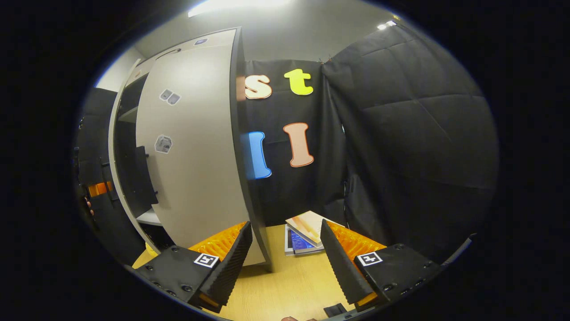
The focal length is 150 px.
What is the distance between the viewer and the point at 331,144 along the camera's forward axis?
37.09 inches

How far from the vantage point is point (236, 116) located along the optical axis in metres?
0.293

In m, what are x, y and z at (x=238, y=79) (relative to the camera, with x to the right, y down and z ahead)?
(-0.128, -0.262, 0.311)

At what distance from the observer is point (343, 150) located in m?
0.920

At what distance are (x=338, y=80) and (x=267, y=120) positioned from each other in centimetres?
59.0

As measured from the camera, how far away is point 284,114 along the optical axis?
0.848 meters

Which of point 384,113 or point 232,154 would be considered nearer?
point 232,154

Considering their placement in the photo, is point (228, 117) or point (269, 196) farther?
point (269, 196)

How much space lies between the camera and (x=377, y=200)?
27.45 inches

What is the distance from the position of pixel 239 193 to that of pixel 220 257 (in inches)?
9.87

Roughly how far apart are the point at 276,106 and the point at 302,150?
14.03 inches

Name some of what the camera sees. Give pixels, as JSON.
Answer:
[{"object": "shelf", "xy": [149, 217]}]

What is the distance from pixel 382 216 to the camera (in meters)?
0.647

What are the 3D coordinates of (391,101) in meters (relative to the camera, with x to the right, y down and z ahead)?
(0.479, -0.318, 0.450)

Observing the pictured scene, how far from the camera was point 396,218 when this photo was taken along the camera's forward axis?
0.527 metres

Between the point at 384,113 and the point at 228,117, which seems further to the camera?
the point at 384,113

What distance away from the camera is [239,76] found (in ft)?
1.068

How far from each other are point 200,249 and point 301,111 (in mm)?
946
